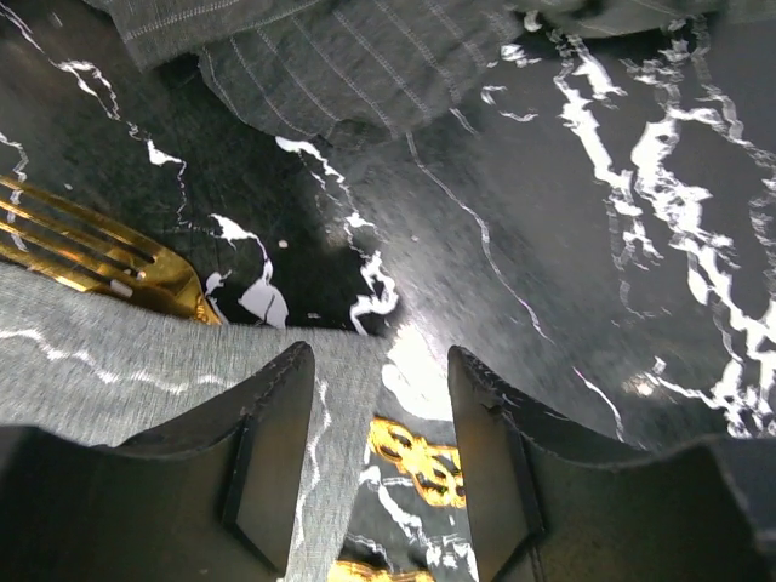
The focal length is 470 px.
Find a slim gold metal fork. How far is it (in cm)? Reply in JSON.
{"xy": [114, 261], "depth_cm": 16.2}
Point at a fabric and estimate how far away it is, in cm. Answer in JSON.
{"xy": [98, 369], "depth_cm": 16.4}
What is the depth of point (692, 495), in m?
0.04
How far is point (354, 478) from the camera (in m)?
0.18
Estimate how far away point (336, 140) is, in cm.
16.0
